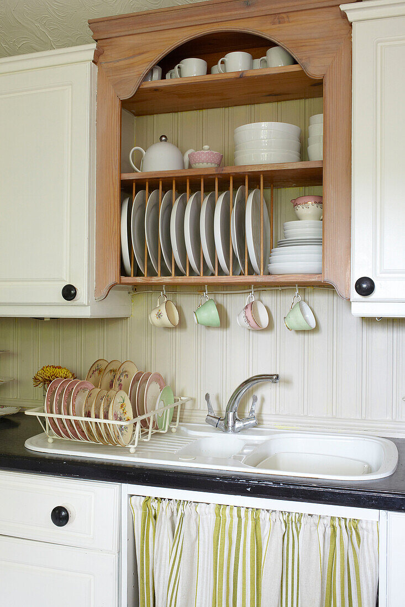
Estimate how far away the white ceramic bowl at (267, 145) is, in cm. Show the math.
Endpoints: (234, 145), (300, 146)
Actual size ≈ 20.1 cm
Apparent size = sqrt((300 - 234)^2 + (146 - 145)^2) = 66 px
Focal length ≈ 540 px
Depth = focal length * actual size / apparent size = 540 * 20.1 / 66 = 164.5 cm
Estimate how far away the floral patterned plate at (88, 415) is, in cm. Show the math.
Endpoints: (94, 387), (92, 441)
Actual size ≈ 16.4 cm
Apparent size = sqrt((94 - 92)^2 + (441 - 387)^2) = 54 px
Depth = focal length * actual size / apparent size = 540 * 16.4 / 54 = 164.0 cm
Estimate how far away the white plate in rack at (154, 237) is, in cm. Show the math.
Endpoints: (153, 191), (162, 275)
Actual size ≈ 28.5 cm
Apparent size = sqrt((162 - 153)^2 + (275 - 191)^2) = 84 px
Depth = focal length * actual size / apparent size = 540 * 28.5 / 84 = 183.2 cm
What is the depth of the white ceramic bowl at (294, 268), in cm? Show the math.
Endpoints: (268, 269), (322, 267)
Actual size ≈ 15.8 cm
Apparent size = sqrt((322 - 268)^2 + (269 - 267)^2) = 54 px
Depth = focal length * actual size / apparent size = 540 * 15.8 / 54 = 158.0 cm
